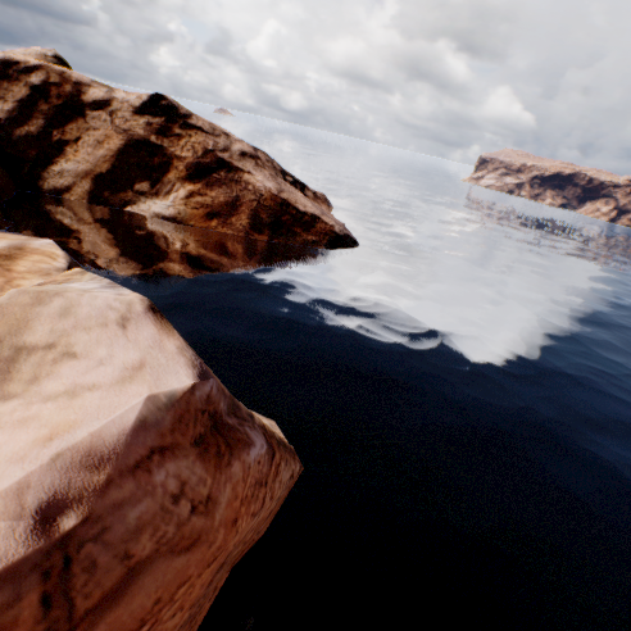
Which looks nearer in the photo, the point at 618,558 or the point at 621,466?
the point at 618,558

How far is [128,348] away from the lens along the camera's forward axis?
4.80 metres

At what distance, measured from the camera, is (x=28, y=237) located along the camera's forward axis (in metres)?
8.05

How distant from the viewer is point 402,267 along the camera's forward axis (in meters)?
37.5

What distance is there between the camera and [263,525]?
24.2ft

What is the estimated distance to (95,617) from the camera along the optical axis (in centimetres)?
398

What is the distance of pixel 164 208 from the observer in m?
35.3

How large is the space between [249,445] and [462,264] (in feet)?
136

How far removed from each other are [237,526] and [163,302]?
1876 cm

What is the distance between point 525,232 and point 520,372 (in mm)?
58392

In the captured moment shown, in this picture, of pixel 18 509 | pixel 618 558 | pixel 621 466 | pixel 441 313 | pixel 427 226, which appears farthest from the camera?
pixel 427 226

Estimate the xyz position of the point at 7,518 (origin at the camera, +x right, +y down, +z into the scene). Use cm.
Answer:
(-259, 170, 352)

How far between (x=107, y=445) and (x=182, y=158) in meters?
36.2

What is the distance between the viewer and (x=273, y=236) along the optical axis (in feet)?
119

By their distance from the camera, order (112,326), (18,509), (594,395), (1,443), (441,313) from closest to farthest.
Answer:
(18,509)
(1,443)
(112,326)
(594,395)
(441,313)

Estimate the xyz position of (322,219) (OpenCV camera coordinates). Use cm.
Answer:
(65, -882, 3746)

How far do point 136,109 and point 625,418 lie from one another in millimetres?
41623

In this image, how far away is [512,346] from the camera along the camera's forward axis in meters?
26.5

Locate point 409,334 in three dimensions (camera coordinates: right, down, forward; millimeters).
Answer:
(5782, 1104, 25118)

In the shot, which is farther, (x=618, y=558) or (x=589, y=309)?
(x=589, y=309)

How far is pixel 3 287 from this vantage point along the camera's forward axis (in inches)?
265

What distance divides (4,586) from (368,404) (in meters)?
15.5

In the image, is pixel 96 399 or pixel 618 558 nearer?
pixel 96 399
